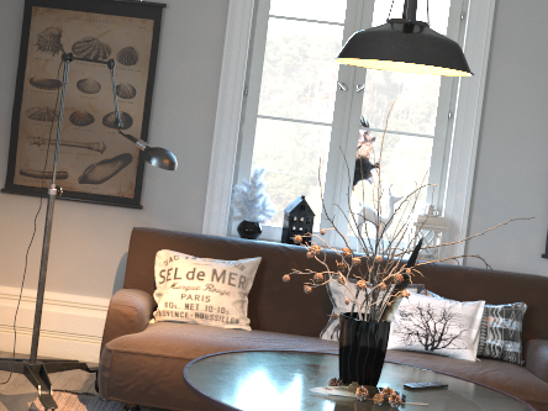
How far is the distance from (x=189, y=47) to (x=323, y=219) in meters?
1.21

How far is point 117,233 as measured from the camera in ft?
19.9

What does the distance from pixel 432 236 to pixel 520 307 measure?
28.6 inches

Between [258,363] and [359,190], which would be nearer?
[258,363]

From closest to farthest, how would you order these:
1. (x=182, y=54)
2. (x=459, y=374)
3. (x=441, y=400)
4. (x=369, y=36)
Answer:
(x=369, y=36) → (x=441, y=400) → (x=459, y=374) → (x=182, y=54)

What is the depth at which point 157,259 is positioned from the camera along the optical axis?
5369mm

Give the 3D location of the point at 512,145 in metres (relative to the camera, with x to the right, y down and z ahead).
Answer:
(1.31, -0.33, 6.04)

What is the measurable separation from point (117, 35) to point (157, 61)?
0.26m

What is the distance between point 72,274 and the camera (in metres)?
6.07

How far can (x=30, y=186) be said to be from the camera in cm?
600

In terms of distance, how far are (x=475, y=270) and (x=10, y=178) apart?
8.38 ft

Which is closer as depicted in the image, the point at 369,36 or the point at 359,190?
the point at 369,36

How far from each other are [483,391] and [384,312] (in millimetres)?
600

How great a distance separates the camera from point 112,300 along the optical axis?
4967mm

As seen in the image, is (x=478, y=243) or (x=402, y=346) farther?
(x=478, y=243)

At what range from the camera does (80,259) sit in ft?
19.9

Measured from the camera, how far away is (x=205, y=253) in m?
5.45

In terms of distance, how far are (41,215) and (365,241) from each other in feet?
5.93

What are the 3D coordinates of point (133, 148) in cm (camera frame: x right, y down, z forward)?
(-77, -31, 598)

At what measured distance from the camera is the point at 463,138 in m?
6.01

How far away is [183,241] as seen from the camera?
17.9 feet

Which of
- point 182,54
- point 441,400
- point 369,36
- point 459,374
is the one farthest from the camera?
point 182,54

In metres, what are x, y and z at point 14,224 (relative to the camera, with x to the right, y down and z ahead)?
(-1.44, 0.10, 6.04)
